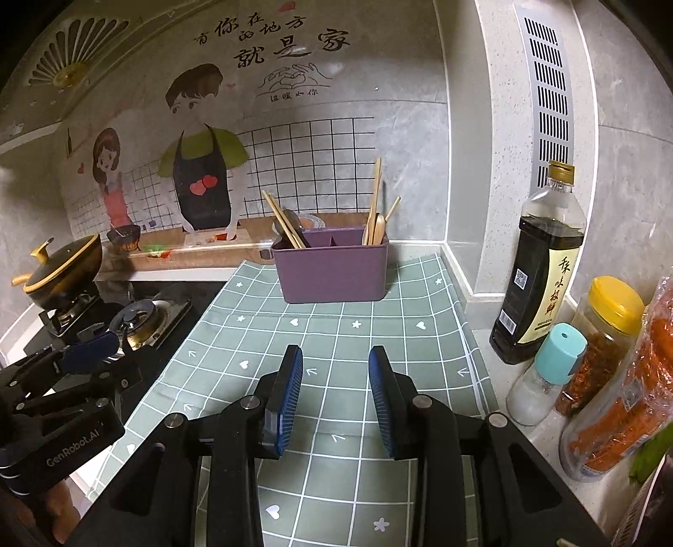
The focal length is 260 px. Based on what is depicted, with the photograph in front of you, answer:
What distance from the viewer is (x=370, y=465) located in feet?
0.688

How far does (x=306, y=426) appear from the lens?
0.256m

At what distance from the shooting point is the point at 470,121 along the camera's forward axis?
0.290 m

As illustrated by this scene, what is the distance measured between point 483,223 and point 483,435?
0.314 meters

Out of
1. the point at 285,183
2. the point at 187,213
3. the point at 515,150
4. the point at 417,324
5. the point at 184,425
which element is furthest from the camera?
the point at 187,213

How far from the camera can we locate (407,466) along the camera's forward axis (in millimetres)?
202

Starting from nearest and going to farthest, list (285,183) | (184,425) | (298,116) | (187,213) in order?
(184,425), (298,116), (285,183), (187,213)

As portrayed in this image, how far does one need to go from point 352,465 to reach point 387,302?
28.4cm

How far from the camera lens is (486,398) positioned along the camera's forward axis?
24.5cm

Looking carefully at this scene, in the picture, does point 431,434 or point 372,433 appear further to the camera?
point 372,433

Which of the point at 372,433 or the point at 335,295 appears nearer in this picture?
the point at 372,433

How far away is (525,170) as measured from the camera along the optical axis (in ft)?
0.788

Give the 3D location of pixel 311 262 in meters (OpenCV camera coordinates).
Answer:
(-0.039, -0.036, 0.413)

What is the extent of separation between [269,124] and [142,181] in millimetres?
409

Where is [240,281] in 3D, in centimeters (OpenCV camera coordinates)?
(-19.9, -0.8, 52.3)

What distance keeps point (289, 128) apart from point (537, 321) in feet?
1.713

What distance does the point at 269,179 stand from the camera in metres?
0.496

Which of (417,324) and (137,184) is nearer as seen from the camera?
(417,324)

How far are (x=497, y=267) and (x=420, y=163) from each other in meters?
0.249

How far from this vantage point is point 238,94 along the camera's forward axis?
0.398 meters

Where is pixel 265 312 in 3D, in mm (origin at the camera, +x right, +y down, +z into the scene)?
(-122, 48, 443)

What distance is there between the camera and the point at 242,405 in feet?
0.242

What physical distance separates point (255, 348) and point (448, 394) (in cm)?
27.7
